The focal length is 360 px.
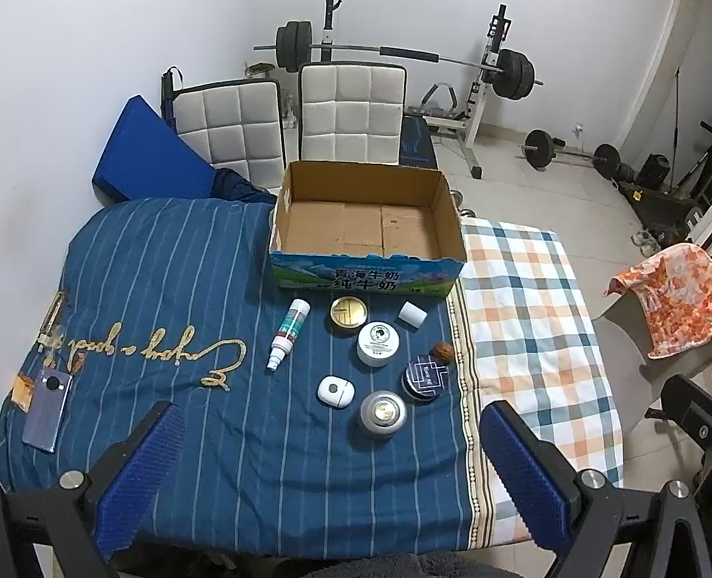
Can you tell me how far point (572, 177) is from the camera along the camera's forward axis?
7.706 feet

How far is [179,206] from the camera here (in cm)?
73.5

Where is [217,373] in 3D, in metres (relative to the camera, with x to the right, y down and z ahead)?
(-0.231, 0.141, 0.554)

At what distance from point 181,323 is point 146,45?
2.842ft

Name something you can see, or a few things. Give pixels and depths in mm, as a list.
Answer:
- silver round tin (382, 412): 504 mm
- blue striped cloth (189, 281): 642 mm
- open cardboard box (367, 190): 777 mm

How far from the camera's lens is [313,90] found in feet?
3.797

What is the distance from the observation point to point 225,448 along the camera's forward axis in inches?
19.07

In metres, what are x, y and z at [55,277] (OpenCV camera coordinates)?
(-0.645, -0.029, 0.569)

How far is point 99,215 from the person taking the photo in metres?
0.668

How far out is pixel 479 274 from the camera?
2.368 feet

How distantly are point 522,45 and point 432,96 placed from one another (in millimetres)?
779

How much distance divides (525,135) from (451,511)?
278.4 cm

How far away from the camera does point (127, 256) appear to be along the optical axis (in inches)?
24.82

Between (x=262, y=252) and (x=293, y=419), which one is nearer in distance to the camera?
(x=293, y=419)

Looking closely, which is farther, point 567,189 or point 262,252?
point 567,189

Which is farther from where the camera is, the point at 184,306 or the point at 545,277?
the point at 545,277

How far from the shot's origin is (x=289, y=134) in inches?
87.27

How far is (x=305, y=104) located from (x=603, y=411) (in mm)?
1309
